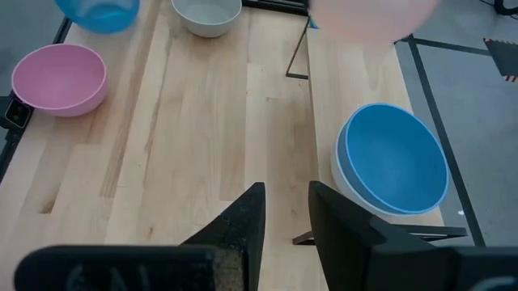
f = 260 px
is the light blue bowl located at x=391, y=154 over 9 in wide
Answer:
No.
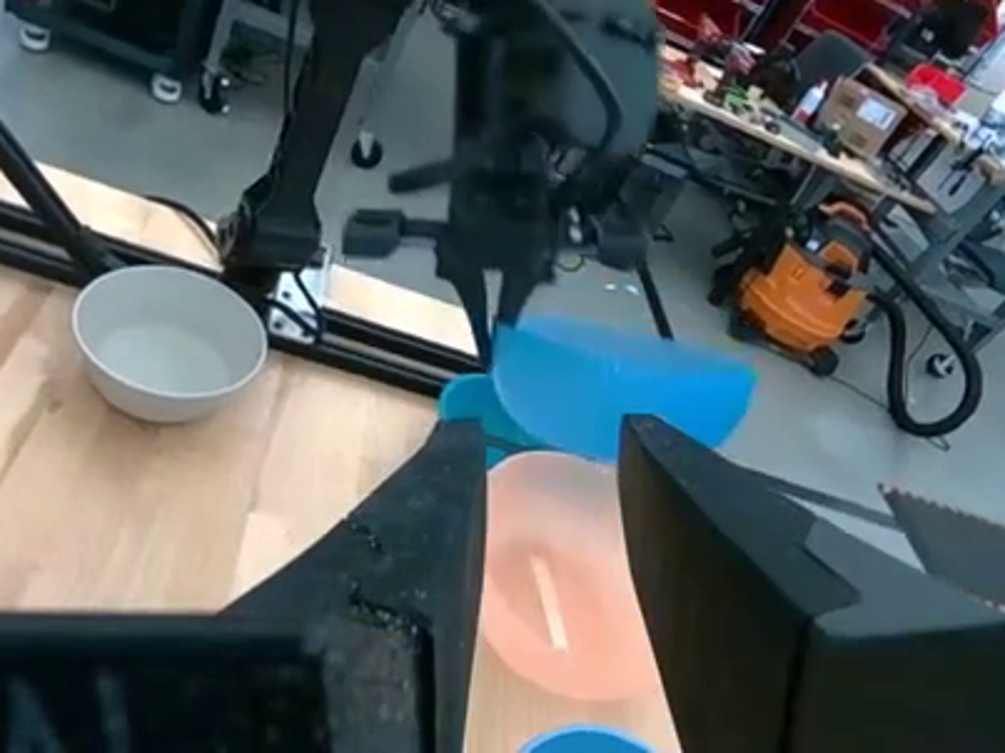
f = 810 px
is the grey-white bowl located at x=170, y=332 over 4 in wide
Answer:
Yes.
